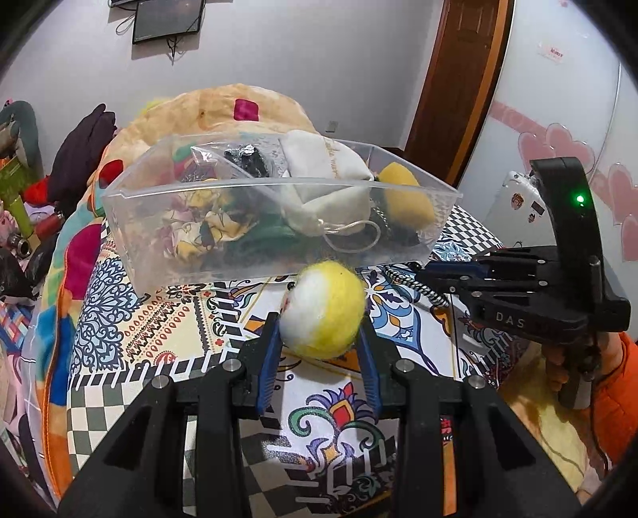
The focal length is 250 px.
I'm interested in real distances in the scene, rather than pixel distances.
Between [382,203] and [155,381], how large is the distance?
164mm

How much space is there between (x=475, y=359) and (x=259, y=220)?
0.183 m

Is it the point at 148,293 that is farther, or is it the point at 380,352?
the point at 148,293

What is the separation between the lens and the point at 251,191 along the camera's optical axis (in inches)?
5.01

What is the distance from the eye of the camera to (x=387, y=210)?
17.1 cm

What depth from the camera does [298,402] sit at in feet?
0.369

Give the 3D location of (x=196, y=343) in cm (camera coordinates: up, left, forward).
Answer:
(-5.2, 7.4, 12.8)

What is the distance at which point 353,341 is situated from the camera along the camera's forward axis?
0.359 ft

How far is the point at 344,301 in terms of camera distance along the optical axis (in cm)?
10.6

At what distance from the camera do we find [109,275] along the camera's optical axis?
14.6 centimetres

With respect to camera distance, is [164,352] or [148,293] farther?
[148,293]

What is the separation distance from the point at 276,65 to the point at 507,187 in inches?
58.99

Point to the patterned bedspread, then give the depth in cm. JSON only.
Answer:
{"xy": [167, 331], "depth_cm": 12.8}

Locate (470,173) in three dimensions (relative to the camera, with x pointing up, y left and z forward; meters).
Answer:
(0.477, -0.853, 1.143)

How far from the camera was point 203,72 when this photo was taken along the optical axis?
1037mm

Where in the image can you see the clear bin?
(275,187)

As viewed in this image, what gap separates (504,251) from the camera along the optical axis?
187 millimetres

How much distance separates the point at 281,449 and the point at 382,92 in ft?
7.544

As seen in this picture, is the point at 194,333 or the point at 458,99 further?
the point at 458,99
